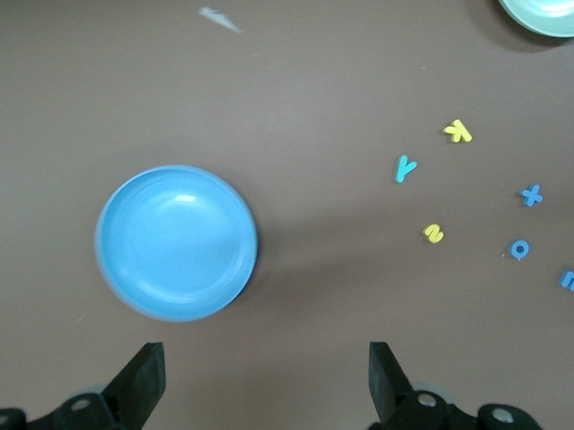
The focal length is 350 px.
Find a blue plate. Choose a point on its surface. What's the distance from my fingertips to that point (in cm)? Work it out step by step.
Where the fingertips would meet: pixel (267, 350), depth ≈ 16.4 cm
Blue plate: pixel (176, 235), depth ≈ 44.9 cm
Forward = object depth - fingertip depth = 44.9 - 16.4 = 28.5 cm
Right of the fingertips ≈ -13.6 cm
Down from the fingertips ≈ -4.1 cm
Straight-line distance = √(forward² + right² + down²) = √(28.5² + (-13.6)² + (-4.1)²) = 31.8 cm
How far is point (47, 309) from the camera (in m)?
0.461
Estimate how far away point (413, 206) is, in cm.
46.4
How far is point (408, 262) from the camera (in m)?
0.473
